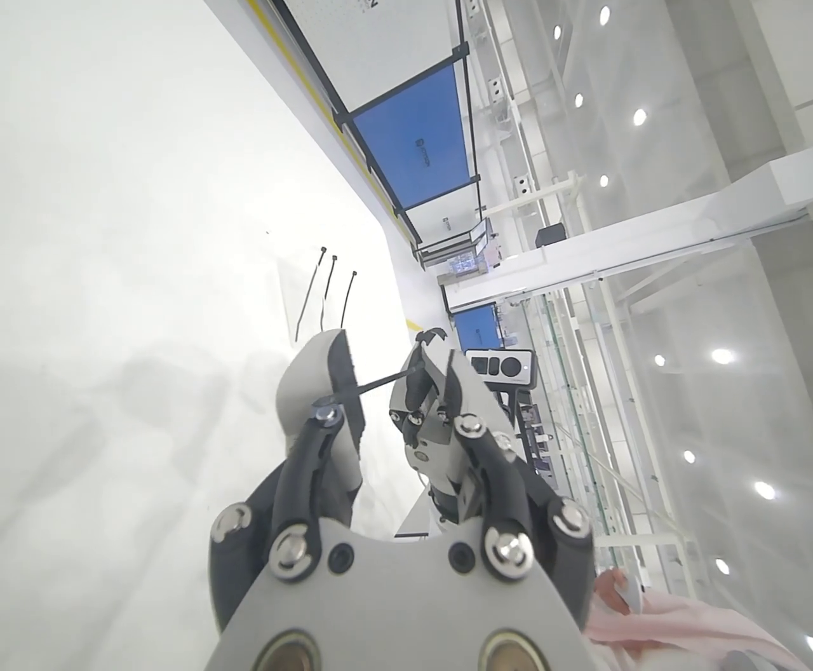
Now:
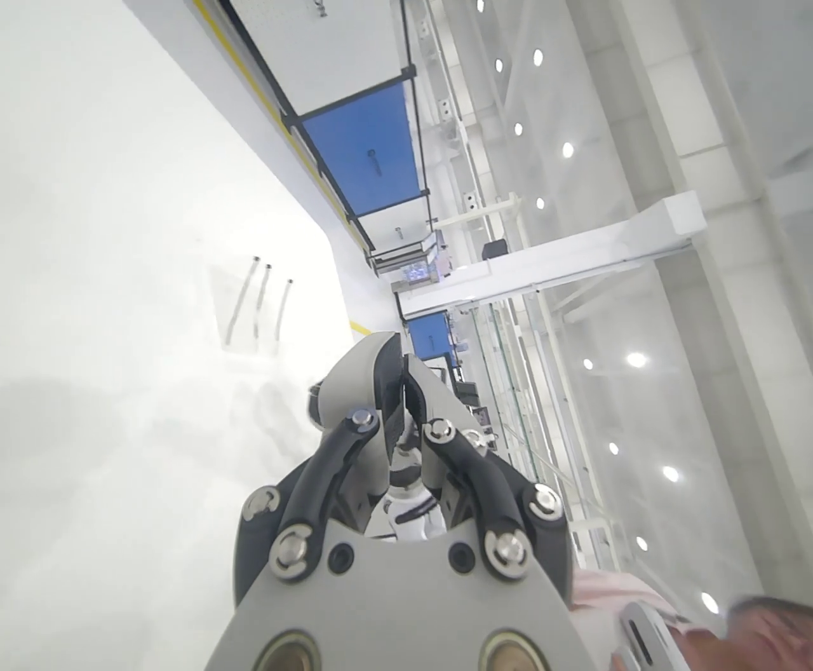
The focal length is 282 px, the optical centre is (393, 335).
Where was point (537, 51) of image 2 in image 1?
[604, 8]
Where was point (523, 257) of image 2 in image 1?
[583, 241]
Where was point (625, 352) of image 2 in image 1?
[708, 347]
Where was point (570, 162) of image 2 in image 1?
[642, 131]
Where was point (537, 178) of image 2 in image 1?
[601, 153]
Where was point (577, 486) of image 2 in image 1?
[643, 495]
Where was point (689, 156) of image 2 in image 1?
[804, 106]
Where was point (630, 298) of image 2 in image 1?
[717, 285]
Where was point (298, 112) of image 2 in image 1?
[349, 108]
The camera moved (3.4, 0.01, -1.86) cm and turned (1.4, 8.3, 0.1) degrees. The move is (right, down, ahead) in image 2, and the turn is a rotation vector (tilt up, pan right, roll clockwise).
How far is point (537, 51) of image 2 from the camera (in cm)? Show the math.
In image 1: (604, 8)
Lens distortion: small
With the camera's turn undone = (604, 8) rotated by (-1.4, -8.3, -0.1) degrees = (541, 51)
Shift in x = 541 − 537 = 4 px, too small to triangulate
Depth by eye ≈ 349.5 cm
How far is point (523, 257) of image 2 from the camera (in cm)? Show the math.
In image 1: (583, 241)
Lens distortion: small
With the camera's turn undone = (583, 241) rotated by (-1.4, -8.3, -0.1) degrees = (527, 255)
Shift in x = 527 − 523 = 4 px, too small to triangulate
Depth by eye ≈ 305.7 cm
